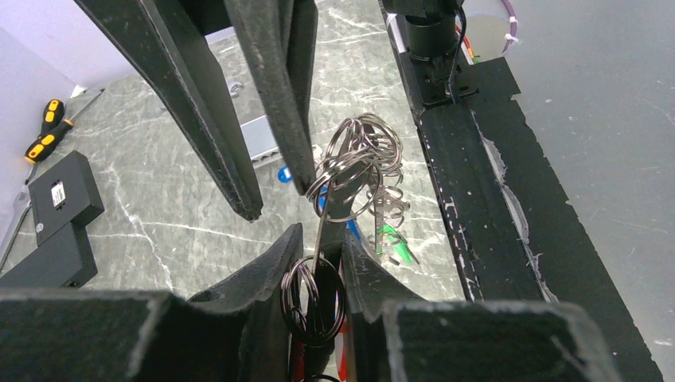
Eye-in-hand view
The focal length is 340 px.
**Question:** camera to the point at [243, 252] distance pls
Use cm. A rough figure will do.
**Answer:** 43 cm

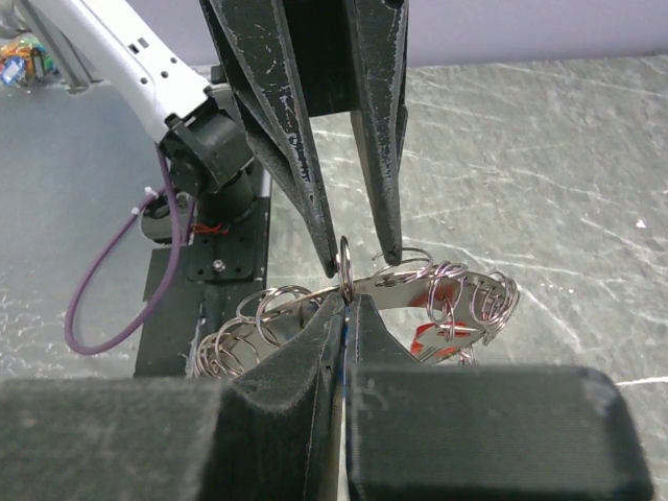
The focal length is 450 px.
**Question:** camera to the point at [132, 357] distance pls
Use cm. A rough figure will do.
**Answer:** 45 cm

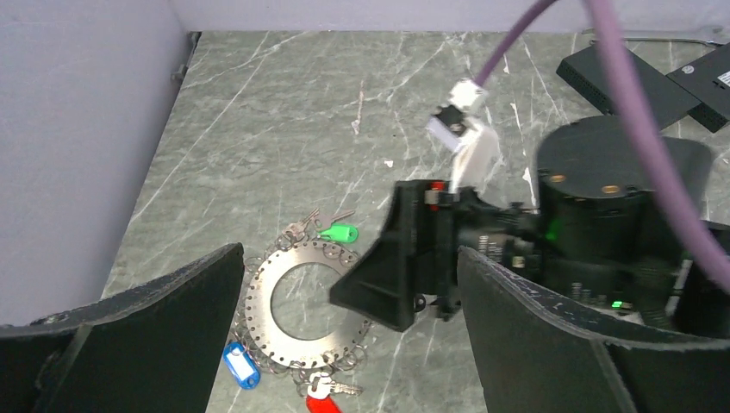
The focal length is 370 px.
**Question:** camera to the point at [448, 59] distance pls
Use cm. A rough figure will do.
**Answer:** 58 cm

